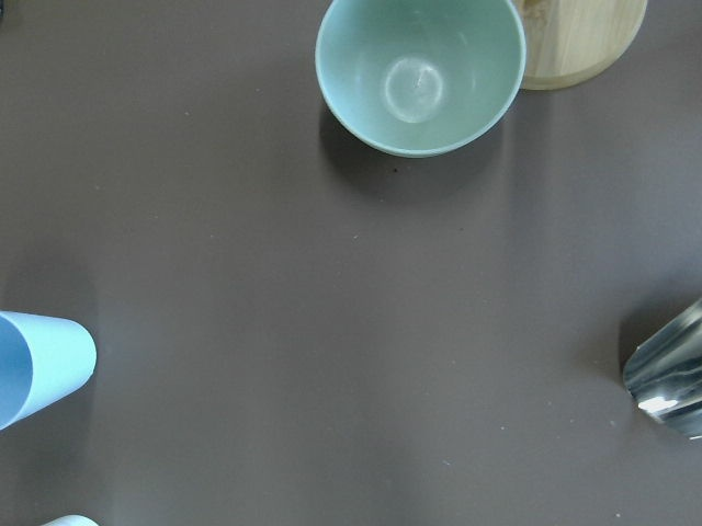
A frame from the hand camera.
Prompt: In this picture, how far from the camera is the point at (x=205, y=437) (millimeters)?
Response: 377 mm

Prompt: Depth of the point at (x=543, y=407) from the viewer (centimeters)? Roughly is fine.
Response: 36 cm

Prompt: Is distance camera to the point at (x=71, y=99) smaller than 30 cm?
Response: no

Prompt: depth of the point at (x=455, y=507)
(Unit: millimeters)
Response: 358 mm

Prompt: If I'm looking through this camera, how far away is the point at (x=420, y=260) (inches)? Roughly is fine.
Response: 15 in

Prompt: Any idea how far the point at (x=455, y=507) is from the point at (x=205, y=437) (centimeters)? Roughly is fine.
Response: 19 cm

